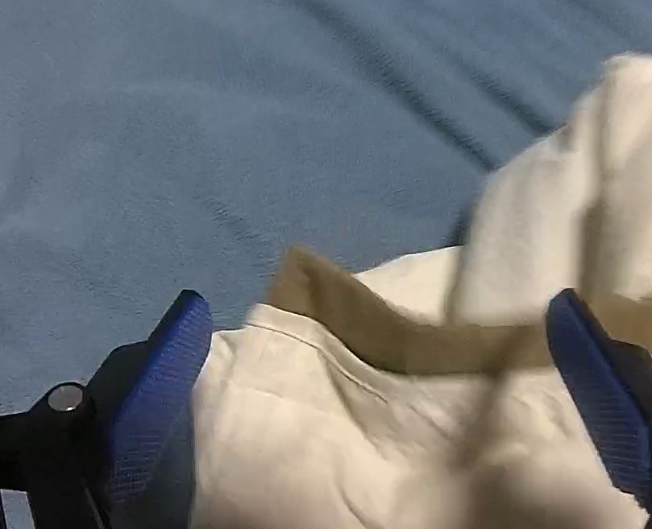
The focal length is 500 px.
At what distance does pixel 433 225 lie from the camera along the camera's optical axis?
24.8cm

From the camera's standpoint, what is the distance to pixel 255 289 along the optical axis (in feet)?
0.728

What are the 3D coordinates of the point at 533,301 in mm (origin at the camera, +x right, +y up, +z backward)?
(72, -15, -165)

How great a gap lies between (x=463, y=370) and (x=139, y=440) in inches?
4.50

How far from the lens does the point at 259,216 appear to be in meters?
0.238

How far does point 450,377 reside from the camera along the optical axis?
16.4 centimetres

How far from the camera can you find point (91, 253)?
21.8cm

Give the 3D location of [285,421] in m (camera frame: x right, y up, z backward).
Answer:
(-0.014, -0.053, -0.161)

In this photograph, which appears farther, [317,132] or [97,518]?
[317,132]

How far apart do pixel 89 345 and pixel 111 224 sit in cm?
6.2

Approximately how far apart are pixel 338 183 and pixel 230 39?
125 mm

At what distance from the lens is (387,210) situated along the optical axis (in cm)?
24.9

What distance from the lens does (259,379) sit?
16.6cm

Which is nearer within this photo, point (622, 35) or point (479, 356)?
point (479, 356)

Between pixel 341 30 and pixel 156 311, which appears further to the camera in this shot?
pixel 341 30

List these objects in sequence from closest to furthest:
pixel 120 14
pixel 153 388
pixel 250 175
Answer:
pixel 153 388 → pixel 250 175 → pixel 120 14

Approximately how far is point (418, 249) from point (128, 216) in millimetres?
143

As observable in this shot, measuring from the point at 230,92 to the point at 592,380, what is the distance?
244mm

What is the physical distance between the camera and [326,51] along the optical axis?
0.957ft

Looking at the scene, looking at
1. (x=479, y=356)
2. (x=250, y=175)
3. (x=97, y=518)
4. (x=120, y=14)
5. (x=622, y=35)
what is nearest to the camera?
(x=97, y=518)

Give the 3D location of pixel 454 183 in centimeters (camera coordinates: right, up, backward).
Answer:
(6.9, 4.3, -26.1)

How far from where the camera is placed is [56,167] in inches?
9.20
